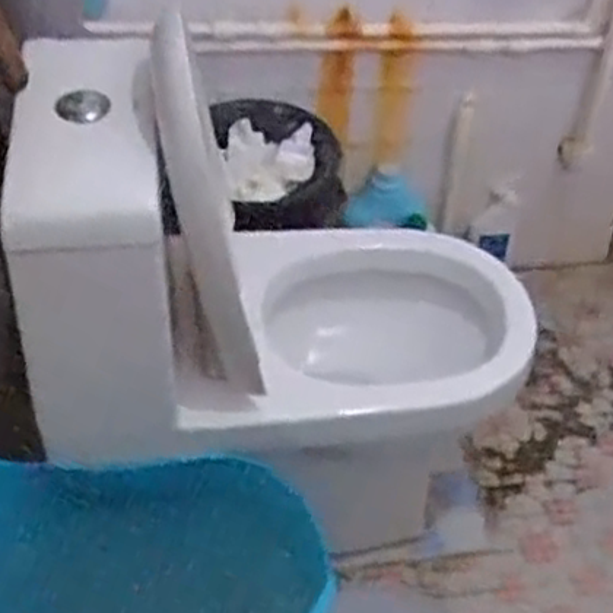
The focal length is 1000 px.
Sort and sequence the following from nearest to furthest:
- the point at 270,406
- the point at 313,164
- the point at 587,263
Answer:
the point at 270,406
the point at 313,164
the point at 587,263

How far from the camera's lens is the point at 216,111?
5.332ft

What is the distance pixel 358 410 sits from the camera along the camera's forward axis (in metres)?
1.252

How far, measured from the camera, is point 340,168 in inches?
68.70

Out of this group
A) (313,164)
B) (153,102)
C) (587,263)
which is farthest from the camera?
(587,263)

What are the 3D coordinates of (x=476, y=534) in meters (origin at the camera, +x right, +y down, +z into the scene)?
(0.270, 0.362, 1.590)

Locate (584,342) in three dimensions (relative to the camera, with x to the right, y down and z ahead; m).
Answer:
(0.559, 0.072, 2.016)

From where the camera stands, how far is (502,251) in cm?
203.8

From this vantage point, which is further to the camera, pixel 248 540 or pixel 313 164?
pixel 313 164

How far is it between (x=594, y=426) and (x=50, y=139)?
1.127m

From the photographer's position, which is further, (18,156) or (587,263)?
(587,263)

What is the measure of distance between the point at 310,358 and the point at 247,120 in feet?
1.391

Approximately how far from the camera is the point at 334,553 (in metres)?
1.574

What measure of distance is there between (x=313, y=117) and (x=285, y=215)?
24.1cm

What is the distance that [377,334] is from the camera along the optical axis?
150.2 cm

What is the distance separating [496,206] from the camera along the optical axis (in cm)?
195.2

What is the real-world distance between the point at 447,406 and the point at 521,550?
42.9cm

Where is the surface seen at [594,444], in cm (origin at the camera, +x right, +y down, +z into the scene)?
(50.1, 24.0, 174.5)

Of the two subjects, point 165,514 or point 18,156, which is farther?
point 165,514

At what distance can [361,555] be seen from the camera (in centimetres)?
155.1

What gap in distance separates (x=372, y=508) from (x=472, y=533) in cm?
16.7

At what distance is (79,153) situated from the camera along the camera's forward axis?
1083mm

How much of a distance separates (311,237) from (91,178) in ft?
1.472
